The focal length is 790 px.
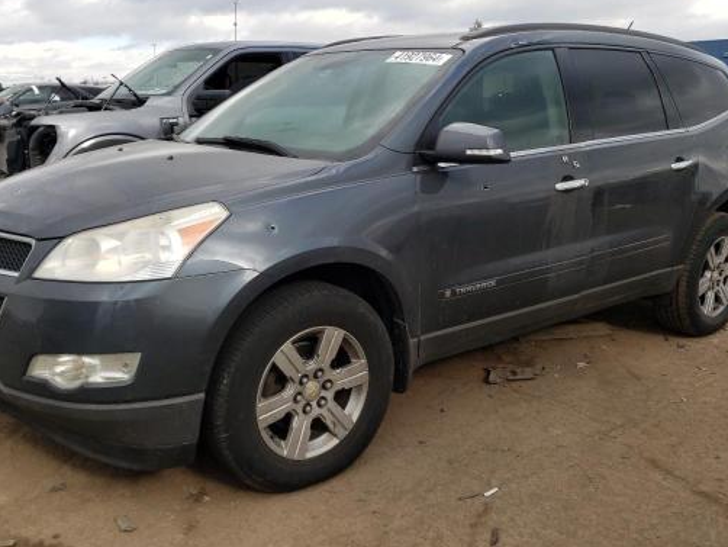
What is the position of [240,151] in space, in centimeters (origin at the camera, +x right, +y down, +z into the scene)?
(-55, -54, 349)

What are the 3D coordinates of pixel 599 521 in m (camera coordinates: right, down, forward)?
(0.86, 0.91, 2.92)

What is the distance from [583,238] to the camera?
403cm

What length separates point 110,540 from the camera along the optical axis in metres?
2.74

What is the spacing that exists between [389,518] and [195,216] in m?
1.30

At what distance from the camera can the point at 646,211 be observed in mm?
4351

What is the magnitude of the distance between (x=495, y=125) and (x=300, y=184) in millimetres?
1148

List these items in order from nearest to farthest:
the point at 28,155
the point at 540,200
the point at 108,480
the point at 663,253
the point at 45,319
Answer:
the point at 45,319 < the point at 108,480 < the point at 540,200 < the point at 663,253 < the point at 28,155

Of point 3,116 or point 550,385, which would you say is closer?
point 550,385

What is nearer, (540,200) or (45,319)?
(45,319)

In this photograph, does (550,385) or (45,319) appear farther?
(550,385)

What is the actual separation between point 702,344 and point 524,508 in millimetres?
2525

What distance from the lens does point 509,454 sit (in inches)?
135

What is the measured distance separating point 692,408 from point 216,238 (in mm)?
2613

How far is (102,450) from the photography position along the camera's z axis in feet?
9.07

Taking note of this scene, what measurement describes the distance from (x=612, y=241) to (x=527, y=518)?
1.80 meters

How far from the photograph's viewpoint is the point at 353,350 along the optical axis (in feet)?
10.3

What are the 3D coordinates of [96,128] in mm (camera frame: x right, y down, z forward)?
(-2403, -1303, 7066)

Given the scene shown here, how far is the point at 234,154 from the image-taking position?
3.41 meters

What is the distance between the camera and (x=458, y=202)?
345cm

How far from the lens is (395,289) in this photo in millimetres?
3253

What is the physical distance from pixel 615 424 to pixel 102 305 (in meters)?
2.45

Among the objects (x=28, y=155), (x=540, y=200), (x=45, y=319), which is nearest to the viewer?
(x=45, y=319)
